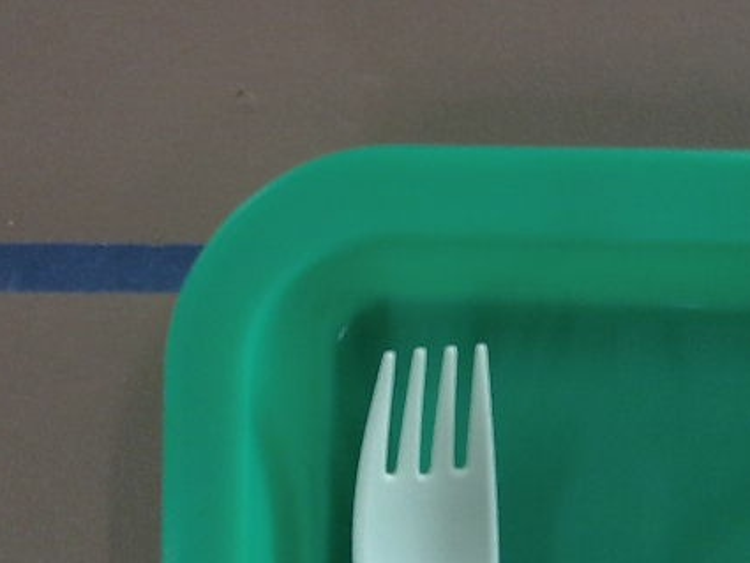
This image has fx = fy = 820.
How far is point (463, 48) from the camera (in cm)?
16.3
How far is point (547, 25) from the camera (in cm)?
16.2
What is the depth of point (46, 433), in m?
0.170
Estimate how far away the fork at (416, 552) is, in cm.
14.7
